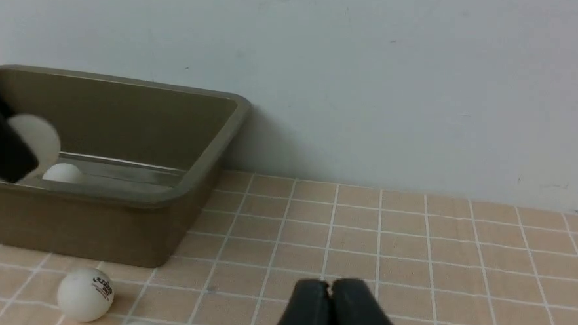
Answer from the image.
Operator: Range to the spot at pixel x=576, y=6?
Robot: Maybe 20.8 inches.
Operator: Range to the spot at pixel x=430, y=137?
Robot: Maybe 24.5 inches.
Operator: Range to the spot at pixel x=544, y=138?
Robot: Maybe 23.5 inches.
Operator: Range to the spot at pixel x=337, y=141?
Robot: Maybe 25.5 inches.
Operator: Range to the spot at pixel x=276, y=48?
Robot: Maybe 23.9 inches.
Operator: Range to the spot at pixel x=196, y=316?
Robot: Maybe 18.6 inches.
